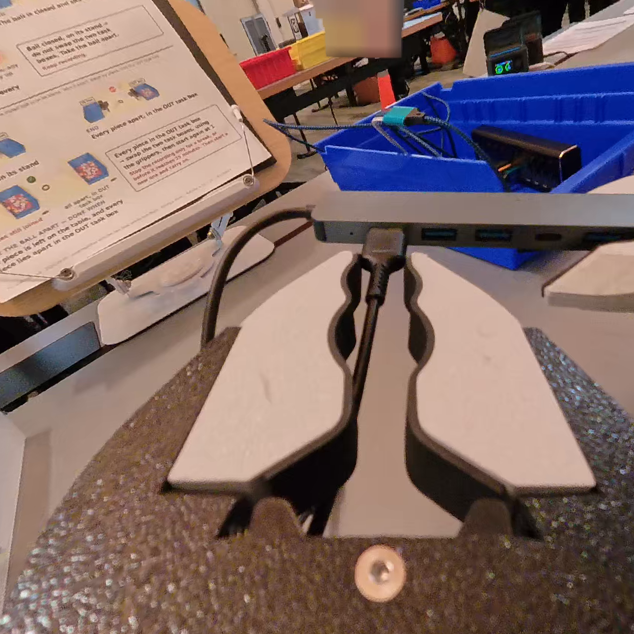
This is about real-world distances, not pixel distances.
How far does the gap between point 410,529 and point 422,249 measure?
274mm

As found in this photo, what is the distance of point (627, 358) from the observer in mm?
222

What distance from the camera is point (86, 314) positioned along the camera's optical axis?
0.618 meters

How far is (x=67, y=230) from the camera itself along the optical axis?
1.365ft

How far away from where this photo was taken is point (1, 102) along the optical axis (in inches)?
16.36

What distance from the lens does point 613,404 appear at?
0.223 ft

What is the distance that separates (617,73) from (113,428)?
0.550m

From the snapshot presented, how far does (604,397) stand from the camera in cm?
7.0

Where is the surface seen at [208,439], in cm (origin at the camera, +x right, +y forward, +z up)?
(-1.7, 7.4, -2.0)

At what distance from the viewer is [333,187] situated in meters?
0.665

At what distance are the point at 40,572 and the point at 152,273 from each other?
0.601 metres

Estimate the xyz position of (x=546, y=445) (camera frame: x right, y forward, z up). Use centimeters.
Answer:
(3.9, 6.4, -2.1)

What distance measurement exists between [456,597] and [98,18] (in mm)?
571

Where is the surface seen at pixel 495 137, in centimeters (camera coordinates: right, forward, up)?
(20.9, 43.0, 20.7)

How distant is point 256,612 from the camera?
50 mm

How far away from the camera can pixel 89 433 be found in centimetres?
39.5
